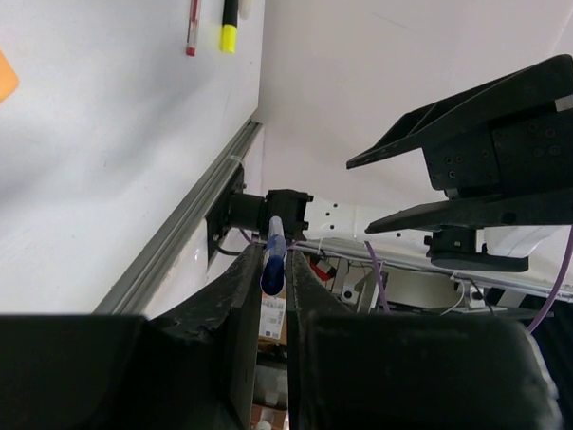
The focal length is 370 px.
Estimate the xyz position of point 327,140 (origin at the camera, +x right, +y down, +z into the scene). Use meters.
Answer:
(0.095, -0.173, 0.862)

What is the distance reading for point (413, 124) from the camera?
0.842ft

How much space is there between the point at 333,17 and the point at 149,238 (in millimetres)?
587

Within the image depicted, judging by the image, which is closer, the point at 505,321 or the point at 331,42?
the point at 505,321

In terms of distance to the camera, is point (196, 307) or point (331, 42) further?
point (331, 42)

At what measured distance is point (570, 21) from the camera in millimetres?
659

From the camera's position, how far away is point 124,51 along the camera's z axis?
0.280 m

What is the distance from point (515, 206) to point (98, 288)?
0.307m

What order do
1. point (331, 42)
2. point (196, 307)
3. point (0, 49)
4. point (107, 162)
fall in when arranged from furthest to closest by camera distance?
1. point (331, 42)
2. point (107, 162)
3. point (0, 49)
4. point (196, 307)

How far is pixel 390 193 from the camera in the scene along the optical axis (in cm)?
90.0

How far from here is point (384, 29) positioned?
0.723 meters

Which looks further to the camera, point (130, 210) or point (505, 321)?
point (130, 210)

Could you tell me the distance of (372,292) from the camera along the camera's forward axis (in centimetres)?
93.1

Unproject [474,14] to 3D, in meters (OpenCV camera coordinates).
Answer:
(0.350, -0.372, 0.681)

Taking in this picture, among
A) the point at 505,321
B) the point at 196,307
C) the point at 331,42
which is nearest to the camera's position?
the point at 505,321

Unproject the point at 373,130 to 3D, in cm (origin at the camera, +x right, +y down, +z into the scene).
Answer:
(19.4, -18.8, 82.8)

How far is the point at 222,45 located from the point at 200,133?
0.403ft

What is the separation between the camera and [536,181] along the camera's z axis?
0.212 meters

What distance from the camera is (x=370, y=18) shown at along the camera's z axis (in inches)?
28.25

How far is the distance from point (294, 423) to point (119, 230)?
0.932 ft

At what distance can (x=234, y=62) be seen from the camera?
56.7 centimetres

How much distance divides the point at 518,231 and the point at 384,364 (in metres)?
0.478

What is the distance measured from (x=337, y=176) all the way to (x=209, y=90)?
0.483 meters
